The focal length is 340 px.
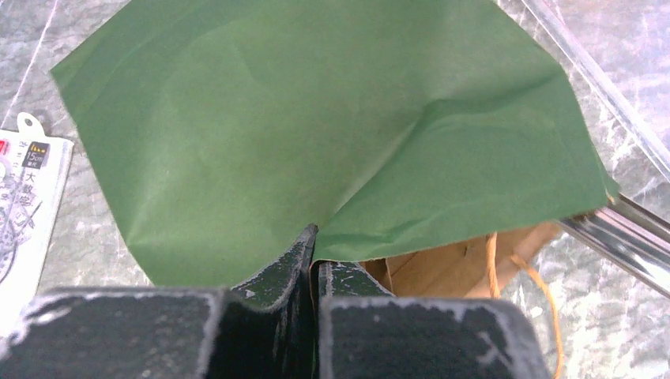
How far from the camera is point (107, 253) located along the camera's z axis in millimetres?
297

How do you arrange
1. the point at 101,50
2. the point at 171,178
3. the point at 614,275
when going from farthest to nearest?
the point at 614,275 > the point at 101,50 > the point at 171,178

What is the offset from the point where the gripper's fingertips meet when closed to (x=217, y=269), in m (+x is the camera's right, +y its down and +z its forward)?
(-0.057, 0.025, 0.036)

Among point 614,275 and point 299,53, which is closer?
point 299,53

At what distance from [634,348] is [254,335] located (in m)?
0.336

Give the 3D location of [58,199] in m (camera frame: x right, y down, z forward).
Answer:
(-0.249, 0.007, 0.305)

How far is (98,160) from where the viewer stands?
214 millimetres

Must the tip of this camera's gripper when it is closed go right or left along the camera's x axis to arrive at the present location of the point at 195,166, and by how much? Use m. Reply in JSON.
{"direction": "left", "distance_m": 0.075}

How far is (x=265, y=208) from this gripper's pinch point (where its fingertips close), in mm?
47

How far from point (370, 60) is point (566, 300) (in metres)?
0.240

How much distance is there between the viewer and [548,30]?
29.5cm

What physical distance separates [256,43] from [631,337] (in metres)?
0.347

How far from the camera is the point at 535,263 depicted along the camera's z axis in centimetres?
27.0

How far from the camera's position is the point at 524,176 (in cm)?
12.7

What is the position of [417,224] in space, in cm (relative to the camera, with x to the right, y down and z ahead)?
(2.9, 1.2, 12.0)

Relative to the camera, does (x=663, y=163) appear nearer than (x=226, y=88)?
No

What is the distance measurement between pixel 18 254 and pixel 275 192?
0.280 meters

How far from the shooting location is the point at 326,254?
4.35 inches

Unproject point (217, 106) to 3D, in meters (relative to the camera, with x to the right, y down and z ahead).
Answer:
(-0.070, -0.051, 0.206)

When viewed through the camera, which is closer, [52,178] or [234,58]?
[234,58]

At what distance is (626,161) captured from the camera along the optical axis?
0.277 m

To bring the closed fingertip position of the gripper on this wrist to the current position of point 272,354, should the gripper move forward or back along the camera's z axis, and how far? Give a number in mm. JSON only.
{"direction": "back", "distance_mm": 98}

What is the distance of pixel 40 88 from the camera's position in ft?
1.059

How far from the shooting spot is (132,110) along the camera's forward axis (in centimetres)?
21.5

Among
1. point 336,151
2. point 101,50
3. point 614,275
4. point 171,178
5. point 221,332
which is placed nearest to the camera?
point 221,332

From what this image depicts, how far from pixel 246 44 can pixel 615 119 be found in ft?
0.983

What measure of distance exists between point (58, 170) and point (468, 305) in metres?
0.383
